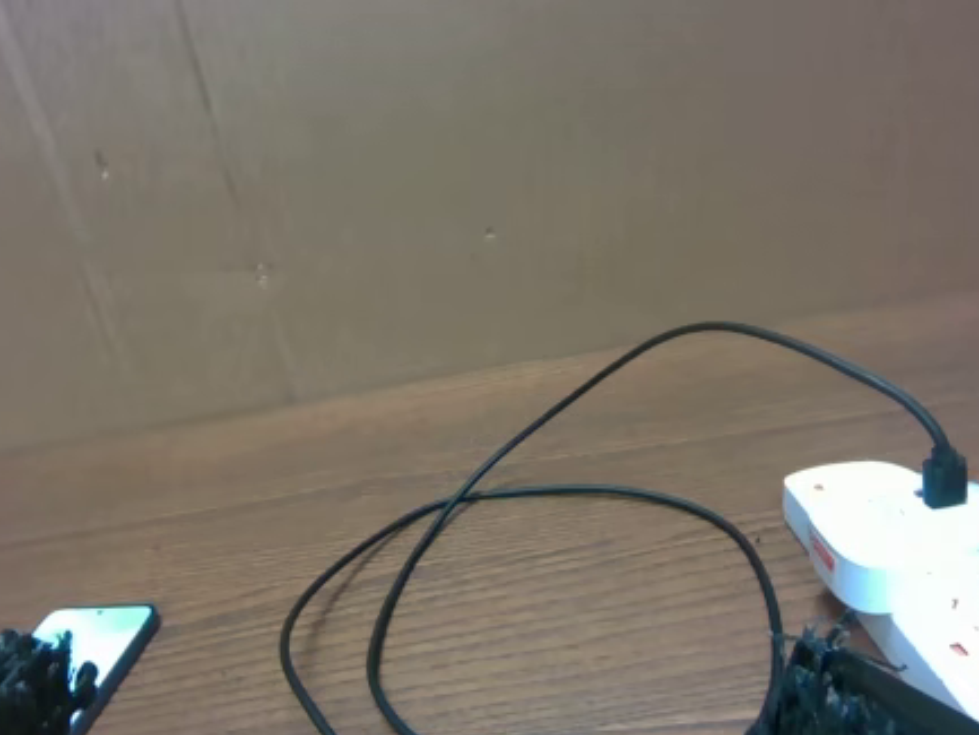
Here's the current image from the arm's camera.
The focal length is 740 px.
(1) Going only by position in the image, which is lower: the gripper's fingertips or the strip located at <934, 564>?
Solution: the gripper's fingertips
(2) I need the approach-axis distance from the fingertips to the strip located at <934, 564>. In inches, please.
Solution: approx. 6.1 in
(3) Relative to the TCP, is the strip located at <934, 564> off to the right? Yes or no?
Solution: yes
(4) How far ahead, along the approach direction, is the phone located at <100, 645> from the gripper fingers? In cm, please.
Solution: approx. 23.4 cm
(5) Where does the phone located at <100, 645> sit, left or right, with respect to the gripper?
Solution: left
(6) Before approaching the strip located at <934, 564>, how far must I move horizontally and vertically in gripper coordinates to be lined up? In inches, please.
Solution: right by 7.5 in and down by 3.9 in
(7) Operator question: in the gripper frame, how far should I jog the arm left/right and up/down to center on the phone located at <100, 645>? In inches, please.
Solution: left by 7.1 in and down by 8.4 in
